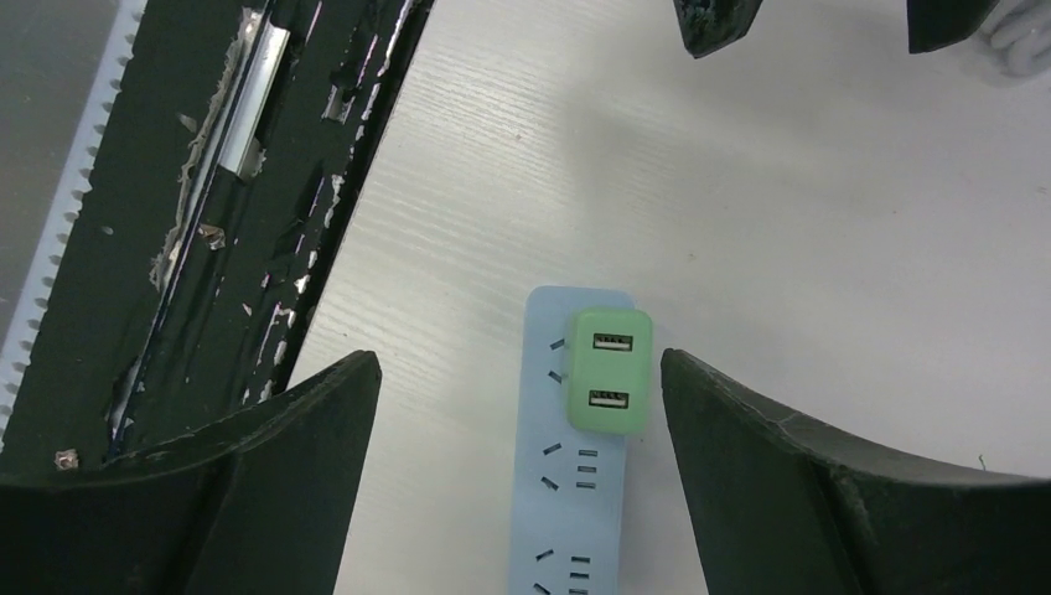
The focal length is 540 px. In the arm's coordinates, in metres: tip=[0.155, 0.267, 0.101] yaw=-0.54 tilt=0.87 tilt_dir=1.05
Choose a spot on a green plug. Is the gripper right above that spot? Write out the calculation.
Green plug: pixel (611, 331)
Going straight down, the gripper lands at: (522, 338)
Error right in the image ≈ 0.029 m
Error up in the image ≈ 0.006 m
Image right, in the arm's axes = (cos(yaw), sin(yaw)) = (cos(-0.54), sin(-0.54)) = (0.858, -0.514)
Image up, in the arm's axes = (-sin(yaw), cos(yaw)) = (0.514, 0.858)
Move = error right · image right + error up · image up = 0.029 · (0.858, -0.514) + 0.006 · (0.514, 0.858) = (0.028, -0.010) m
Target = tip + move = (0.155, 0.267) + (0.028, -0.010) = (0.183, 0.257) m
Length of the move = √(0.028² + (-0.010)²) = 0.030 m
Lined up (within 0.02 m)? 0.030 ≥ 0.02, so no
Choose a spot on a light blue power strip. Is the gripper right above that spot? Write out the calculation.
Light blue power strip: pixel (567, 505)
Going straight down, the gripper lands at: (522, 338)
Error right in the image ≈ 0.018 m
Error up in the image ≈ -0.066 m
Image right, in the arm's axes = (cos(yaw), sin(yaw)) = (cos(-0.54), sin(-0.54)) = (0.858, -0.514)
Image up, in the arm's axes = (-sin(yaw), cos(yaw)) = (0.514, 0.858)
Move = error right · image right + error up · image up = 0.018 · (0.858, -0.514) + (-0.066) · (0.514, 0.858) = (-0.018, -0.066) m
Target = tip + move = (0.155, 0.267) + (-0.018, -0.066) = (0.137, 0.201) m
Length of the move = √((-0.018)² + (-0.066)²) = 0.068 m
Lined up (within 0.02 m)? 0.068 ≥ 0.02, so no
